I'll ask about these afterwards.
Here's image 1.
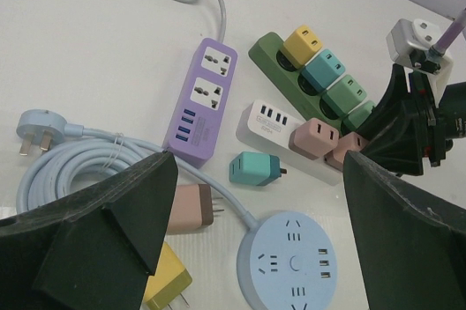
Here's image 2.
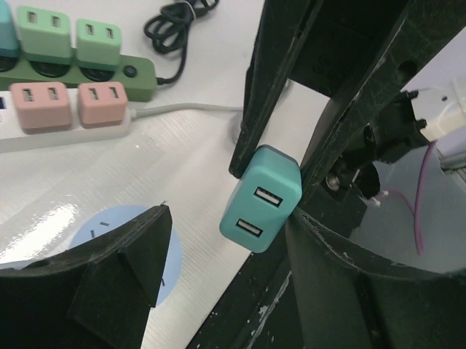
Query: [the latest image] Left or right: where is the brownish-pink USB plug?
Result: left
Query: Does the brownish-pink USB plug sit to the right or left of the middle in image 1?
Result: right
